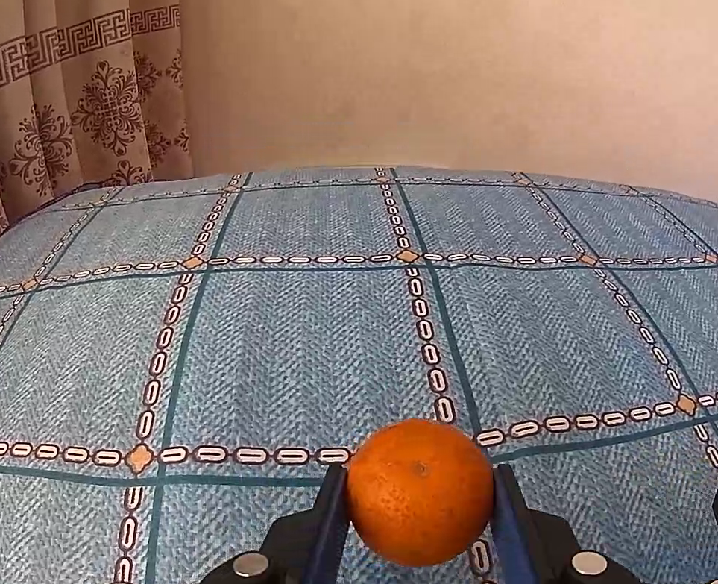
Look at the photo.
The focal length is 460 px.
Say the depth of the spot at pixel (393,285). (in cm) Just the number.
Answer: 25.4
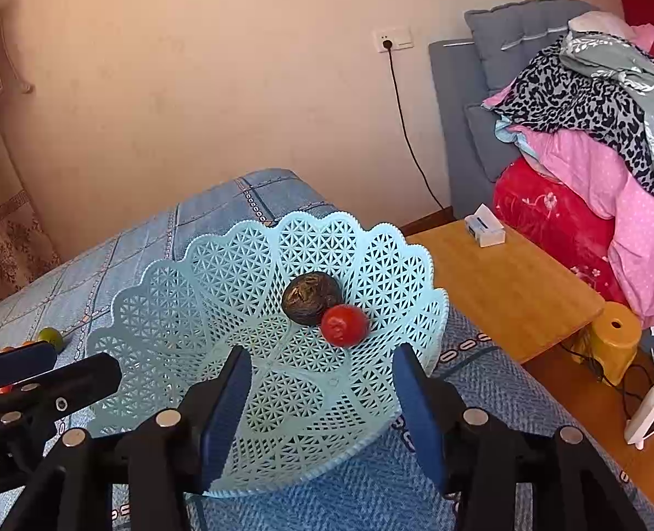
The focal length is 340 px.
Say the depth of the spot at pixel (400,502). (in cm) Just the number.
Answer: 12.2
